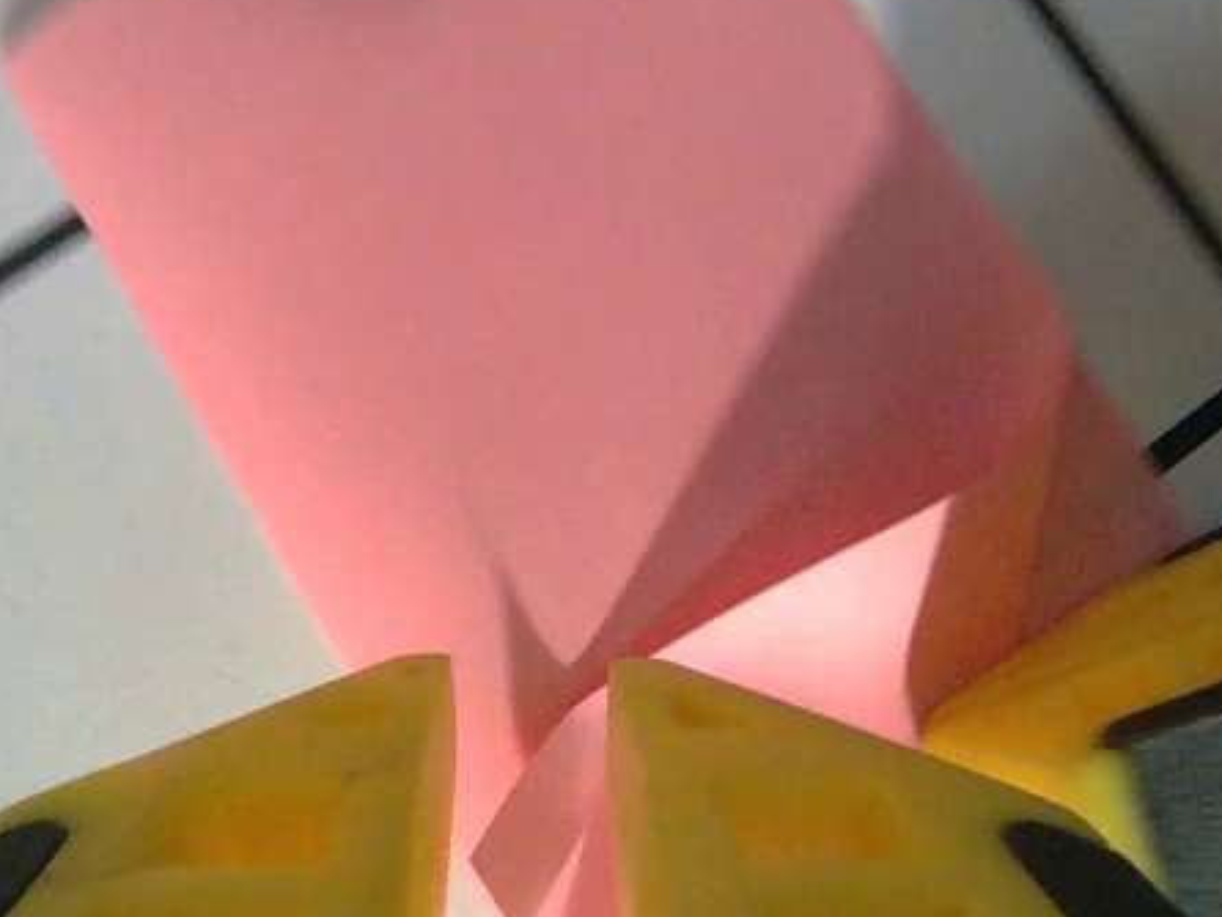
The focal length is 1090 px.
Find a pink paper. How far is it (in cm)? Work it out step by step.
Position in the image: (575, 289)
Edge pixels: (266, 525), (930, 126)
Span in pixels = sqrt((930 - 266)^2 + (525 - 126)^2) = 775 px
Physical span ≈ 9.7 cm
Depth = focal length * physical span / span in pixels = 1090 * 9.7 / 775 = 13.6 cm
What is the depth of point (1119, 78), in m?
0.142
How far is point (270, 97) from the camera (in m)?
0.134
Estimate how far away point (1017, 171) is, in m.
0.140
